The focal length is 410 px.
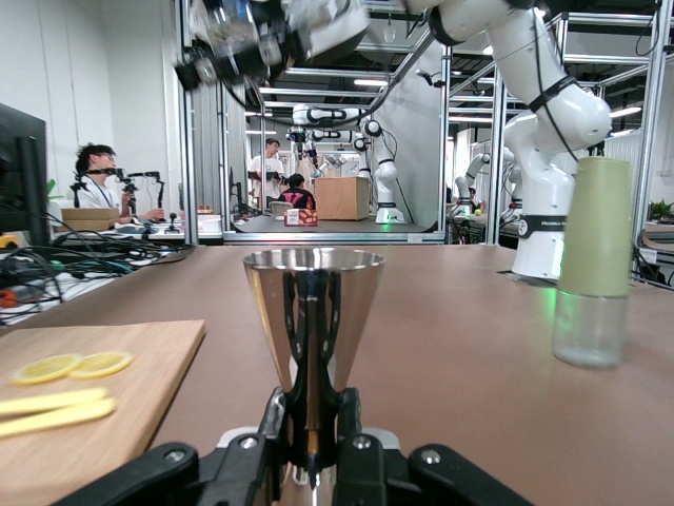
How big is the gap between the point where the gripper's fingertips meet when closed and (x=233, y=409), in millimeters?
231

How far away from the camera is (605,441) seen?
318mm

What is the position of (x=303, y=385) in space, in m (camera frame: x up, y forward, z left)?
(-0.039, 0.124, 0.011)

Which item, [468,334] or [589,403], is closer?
[589,403]

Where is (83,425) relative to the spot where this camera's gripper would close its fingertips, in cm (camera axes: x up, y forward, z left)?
(-6.4, 14.1, 18.4)

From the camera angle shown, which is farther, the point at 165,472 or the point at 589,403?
the point at 589,403

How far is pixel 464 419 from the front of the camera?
0.35 m

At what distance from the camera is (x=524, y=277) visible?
3.199 feet

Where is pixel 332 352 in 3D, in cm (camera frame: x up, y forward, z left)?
(-2.8, 12.0, 0.2)

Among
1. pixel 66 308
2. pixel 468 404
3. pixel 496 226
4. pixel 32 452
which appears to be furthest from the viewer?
pixel 496 226

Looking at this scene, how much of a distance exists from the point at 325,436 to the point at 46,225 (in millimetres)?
1168

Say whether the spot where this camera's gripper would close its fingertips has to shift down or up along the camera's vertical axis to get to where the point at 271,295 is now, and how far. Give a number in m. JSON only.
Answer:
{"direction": "up", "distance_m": 0.051}

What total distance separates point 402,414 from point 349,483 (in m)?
0.28

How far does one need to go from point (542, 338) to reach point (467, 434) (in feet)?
0.94

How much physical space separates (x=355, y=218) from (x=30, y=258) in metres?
2.35

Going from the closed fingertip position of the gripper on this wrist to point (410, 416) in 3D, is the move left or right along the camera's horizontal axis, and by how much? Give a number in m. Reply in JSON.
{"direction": "right", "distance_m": 0.071}

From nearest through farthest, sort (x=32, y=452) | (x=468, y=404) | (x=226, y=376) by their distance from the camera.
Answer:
(x=32, y=452), (x=468, y=404), (x=226, y=376)

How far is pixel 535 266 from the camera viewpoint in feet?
3.00

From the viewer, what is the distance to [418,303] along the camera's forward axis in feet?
2.42

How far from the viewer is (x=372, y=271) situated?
0.12 m

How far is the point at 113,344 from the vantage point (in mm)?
475

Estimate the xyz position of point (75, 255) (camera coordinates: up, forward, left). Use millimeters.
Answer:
(5, 1036, 679)

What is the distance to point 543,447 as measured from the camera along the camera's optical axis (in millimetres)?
310

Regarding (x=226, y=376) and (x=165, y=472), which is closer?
(x=165, y=472)

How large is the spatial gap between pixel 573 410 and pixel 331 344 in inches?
13.56

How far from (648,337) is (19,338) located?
81.7cm

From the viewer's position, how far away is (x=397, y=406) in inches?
14.69
